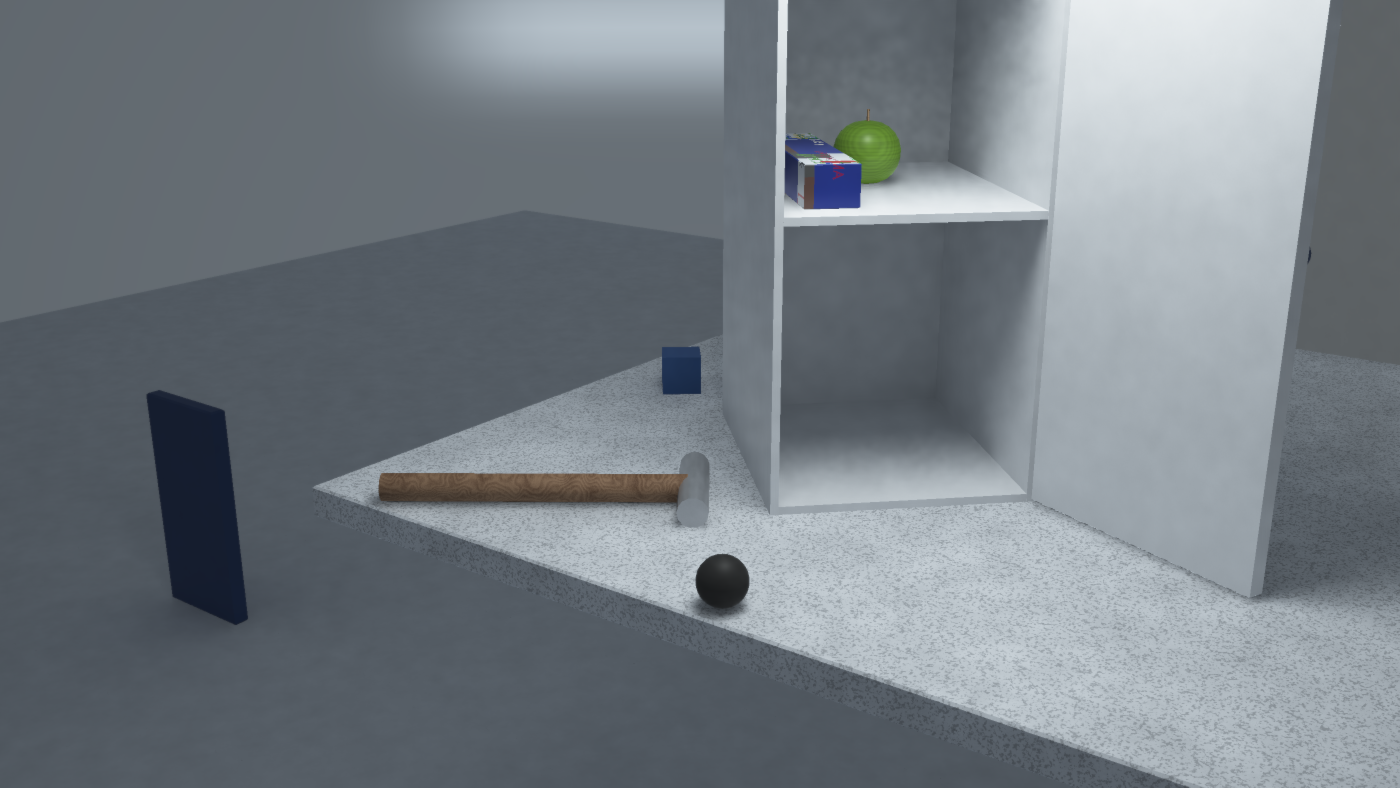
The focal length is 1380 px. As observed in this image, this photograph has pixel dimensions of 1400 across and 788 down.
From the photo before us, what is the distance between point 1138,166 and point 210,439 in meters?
2.236

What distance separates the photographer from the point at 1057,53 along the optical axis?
3.597ft

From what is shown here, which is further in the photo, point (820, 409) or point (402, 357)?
point (402, 357)

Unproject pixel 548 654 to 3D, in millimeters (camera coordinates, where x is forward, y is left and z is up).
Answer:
(2830, 310, -533)

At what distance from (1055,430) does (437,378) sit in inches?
144.11

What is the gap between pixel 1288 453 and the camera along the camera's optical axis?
4.333ft

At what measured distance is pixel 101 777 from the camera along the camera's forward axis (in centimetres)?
241.3

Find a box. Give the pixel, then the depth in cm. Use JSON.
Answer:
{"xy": [820, 174], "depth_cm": 112.5}

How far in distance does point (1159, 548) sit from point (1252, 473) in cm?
11.5

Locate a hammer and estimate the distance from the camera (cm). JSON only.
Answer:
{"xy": [562, 488], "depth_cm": 119.1}

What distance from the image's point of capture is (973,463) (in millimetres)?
1276

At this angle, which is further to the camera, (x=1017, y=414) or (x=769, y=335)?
(x=1017, y=414)

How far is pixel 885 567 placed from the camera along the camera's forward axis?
3.543ft

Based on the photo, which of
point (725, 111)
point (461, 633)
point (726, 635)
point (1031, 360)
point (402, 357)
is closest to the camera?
point (726, 635)

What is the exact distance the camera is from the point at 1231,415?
1.010 meters

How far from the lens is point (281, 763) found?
8.051 feet

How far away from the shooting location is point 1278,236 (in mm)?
952

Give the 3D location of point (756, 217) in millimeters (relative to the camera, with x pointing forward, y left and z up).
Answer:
(1183, -48, 151)

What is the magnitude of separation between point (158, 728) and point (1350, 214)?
3358mm
